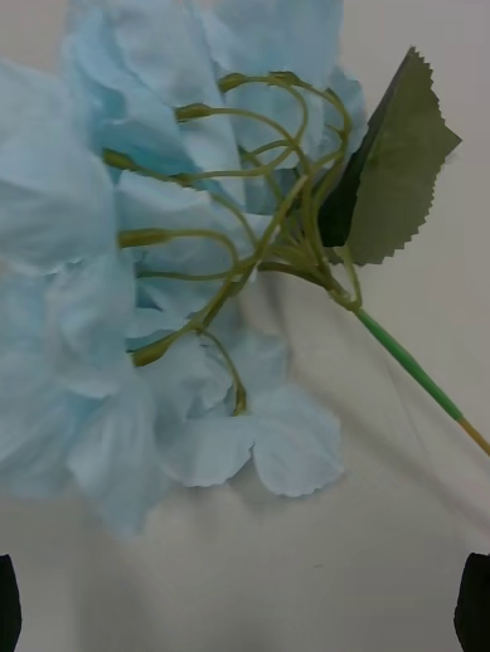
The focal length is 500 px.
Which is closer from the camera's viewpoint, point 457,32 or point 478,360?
point 478,360

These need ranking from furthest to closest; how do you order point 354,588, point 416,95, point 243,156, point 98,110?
point 416,95 → point 354,588 → point 243,156 → point 98,110

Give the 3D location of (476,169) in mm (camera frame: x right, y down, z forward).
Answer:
(114, -77, 242)

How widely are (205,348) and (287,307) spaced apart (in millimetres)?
41

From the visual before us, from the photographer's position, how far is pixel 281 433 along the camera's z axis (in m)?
0.164

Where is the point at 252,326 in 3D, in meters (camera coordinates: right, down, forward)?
(0.003, 0.000, 0.182)

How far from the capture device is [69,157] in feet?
0.298

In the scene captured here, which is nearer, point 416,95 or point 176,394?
point 176,394

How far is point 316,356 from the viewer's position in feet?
0.604

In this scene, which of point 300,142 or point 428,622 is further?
point 428,622

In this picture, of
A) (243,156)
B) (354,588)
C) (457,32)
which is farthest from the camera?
(457,32)

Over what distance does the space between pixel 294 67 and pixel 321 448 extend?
11.8 centimetres

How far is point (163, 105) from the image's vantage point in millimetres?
109

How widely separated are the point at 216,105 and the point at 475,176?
0.169m

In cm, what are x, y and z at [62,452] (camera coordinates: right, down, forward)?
(-4.2, 2.9, 11.4)

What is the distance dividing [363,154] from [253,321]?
0.069 m

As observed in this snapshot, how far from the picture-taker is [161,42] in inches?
4.30

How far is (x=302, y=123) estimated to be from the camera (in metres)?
0.127

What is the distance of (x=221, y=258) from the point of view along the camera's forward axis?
123 millimetres

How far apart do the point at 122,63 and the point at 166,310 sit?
0.196 ft

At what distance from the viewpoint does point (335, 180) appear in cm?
15.9

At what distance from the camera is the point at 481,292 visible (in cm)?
21.4

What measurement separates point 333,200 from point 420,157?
86 millimetres
